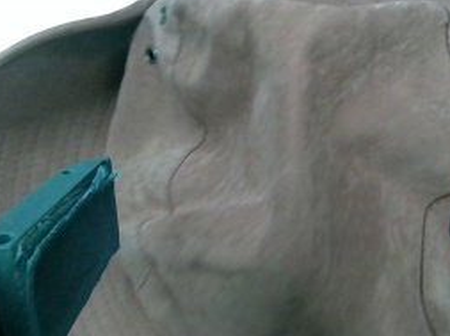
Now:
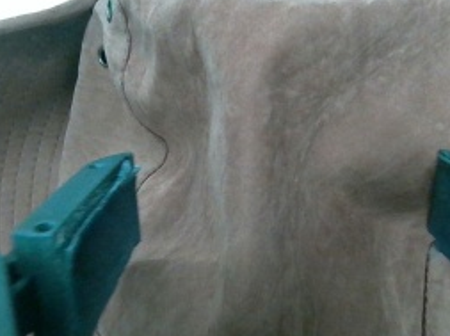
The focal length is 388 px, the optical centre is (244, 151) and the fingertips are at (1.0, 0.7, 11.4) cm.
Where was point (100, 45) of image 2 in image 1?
[148, 45]
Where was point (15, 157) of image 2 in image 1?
[62, 144]
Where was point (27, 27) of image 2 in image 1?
[87, 30]
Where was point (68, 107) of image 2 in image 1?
[113, 100]
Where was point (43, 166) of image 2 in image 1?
[86, 152]
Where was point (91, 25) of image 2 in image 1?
[141, 29]
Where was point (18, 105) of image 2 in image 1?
[68, 98]
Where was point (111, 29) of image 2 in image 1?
[163, 30]
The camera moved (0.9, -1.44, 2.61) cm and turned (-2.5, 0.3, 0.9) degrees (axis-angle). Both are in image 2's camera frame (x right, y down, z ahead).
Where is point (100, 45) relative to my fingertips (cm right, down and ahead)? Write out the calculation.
Same point in image 1: (148, 45)
Lens distortion: small
Without the rotation = (148, 45) rotated by (2.5, -0.3, -0.9) degrees = (143, 28)
Parallax in x = 143 - 100 = 43 px
Pixels from centre = 143 - 244 = -101 px
Depth = (focal length * move right - pixels from centre * move ahead) / parallax = (388 * 0.9 - (-101) * 2.61) / 43 = (349.2 - (-263.61)) / 43 = 612.81 / 43 = 14.3 cm
Right of the camera = (x - centre x) * depth / focal length = (100 - 244) * 14.3 / 388 = -5.3 cm
Down from the camera = (y - centre y) * depth / focal length = (45 - 151) * 14.3 / 388 = -3.9 cm
Offset = (right, down, depth) - fingertips = (-5.3, -3.9, 14.3) - (1.0, 0.7, 11.4) = (-6.3, -4.6, 2.9) cm
Between the fingers? no
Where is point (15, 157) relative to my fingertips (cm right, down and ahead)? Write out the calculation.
Same point in image 1: (62, 144)
Lens distortion: small
Without the rotation = (62, 144) rotated by (2.5, -0.3, -0.9) degrees = (59, 130)
Parallax in x = 59 - 15 = 44 px
Pixels from centre = 59 - 244 = -185 px
Depth = (focal length * move right - pixels from centre * move ahead) / parallax = (388 * 0.9 - (-185) * 2.61) / 44 = (349.2 - (-482.85)) / 44 = 832.05 / 44 = 18.9 cm
Right of the camera = (x - centre x) * depth / focal length = (15 - 244) * 18.9 / 388 = -11.2 cm
Down from the camera = (y - centre y) * depth / focal length = (157 - 151) * 18.9 / 388 = 0.3 cm
Offset = (right, down, depth) - fingertips = (-11.2, 0.3, 18.9) - (1.0, 0.7, 11.4) = (-12.2, -0.4, 7.5) cm
Between the fingers? no
